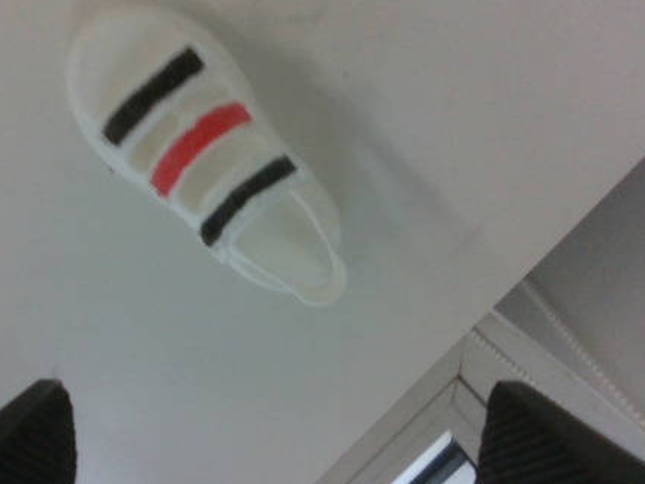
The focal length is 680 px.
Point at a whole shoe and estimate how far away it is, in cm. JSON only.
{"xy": [201, 168], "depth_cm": 22.1}
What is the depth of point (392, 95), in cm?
25.9
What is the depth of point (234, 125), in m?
0.221
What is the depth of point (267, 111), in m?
0.251
